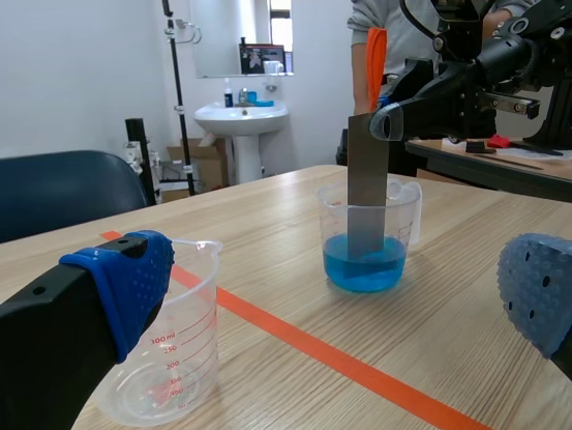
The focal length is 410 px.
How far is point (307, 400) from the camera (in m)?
0.252
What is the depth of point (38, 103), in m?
1.804
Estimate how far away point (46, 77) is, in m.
1.797
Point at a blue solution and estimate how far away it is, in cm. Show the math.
Position in the image: (374, 271)
Endpoints: (323, 261), (404, 265)
Apparent size = √((404 − 323)² + (265 − 261)²) = 81 px
Real size ≈ 7.4 cm
Depth = focal length × real size ÷ apparent size = 410 × 7.4 ÷ 81 = 37.5 cm
